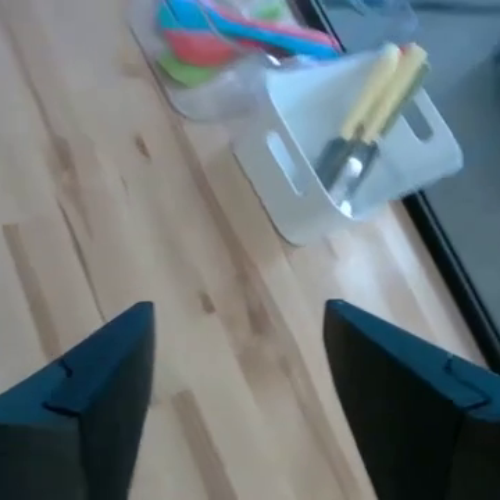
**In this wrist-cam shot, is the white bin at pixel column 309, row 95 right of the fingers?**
Yes

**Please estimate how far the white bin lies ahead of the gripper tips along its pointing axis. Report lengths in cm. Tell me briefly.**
36.1 centimeters or so.

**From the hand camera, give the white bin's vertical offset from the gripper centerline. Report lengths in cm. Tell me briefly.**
About 3.9 centimeters up.

